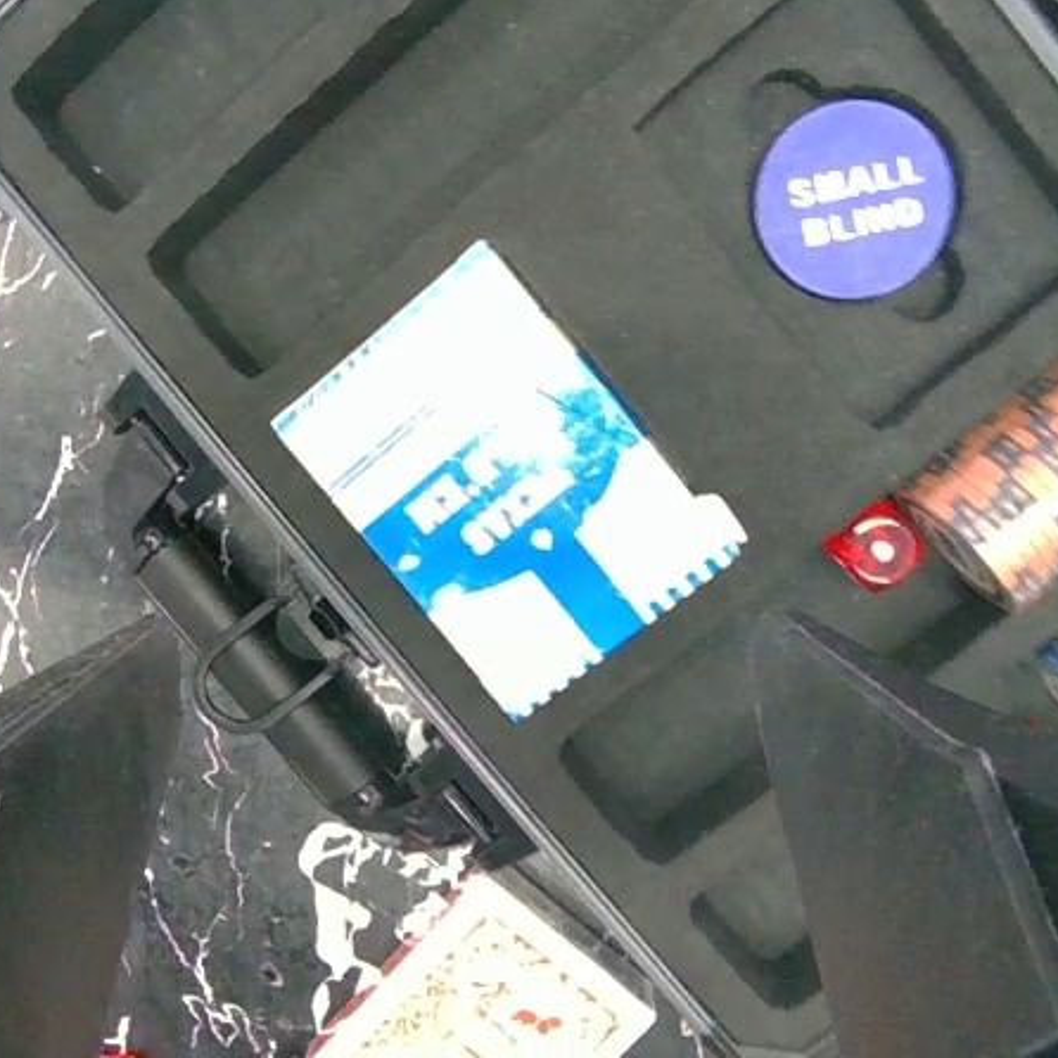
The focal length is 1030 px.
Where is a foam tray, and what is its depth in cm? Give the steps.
Location: (273, 103)
Edge pixels: (332, 592), (1033, 43)
Span in the image = sqrt((1033 - 332)**2 + (592 - 43)**2) = 890 px
Real span ~ 20.2 cm
Distance from the camera = focal length * real span / span in the image = 1030 * 20.2 / 890 = 23.4 cm
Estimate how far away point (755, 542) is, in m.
0.241
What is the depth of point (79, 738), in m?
0.112
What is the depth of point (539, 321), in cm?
22.9
